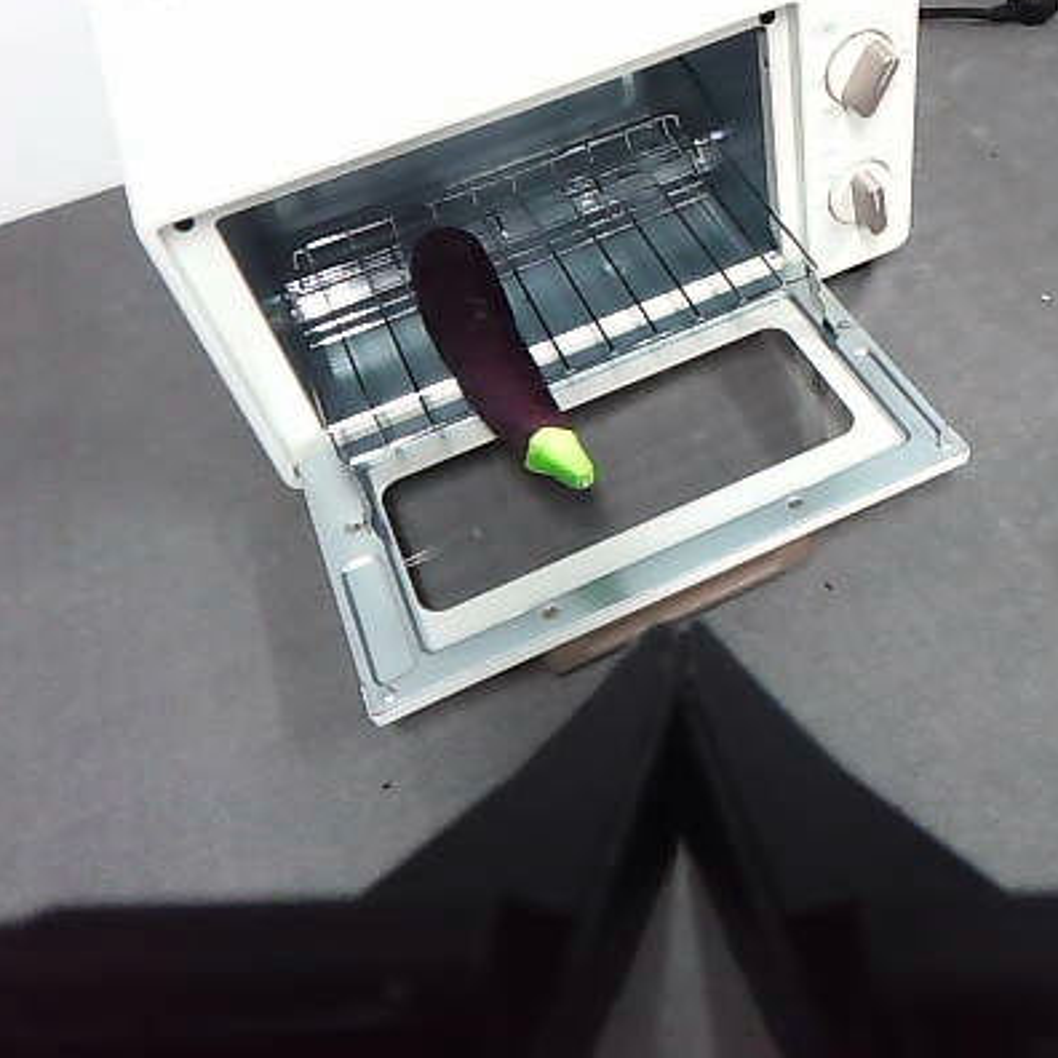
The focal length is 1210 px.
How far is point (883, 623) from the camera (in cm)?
55.6
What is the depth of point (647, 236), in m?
0.696
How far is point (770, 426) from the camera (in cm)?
64.0
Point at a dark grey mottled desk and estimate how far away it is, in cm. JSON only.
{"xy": [46, 471], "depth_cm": 68.2}
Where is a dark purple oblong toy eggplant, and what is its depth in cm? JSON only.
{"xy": [484, 343], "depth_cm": 54.8}
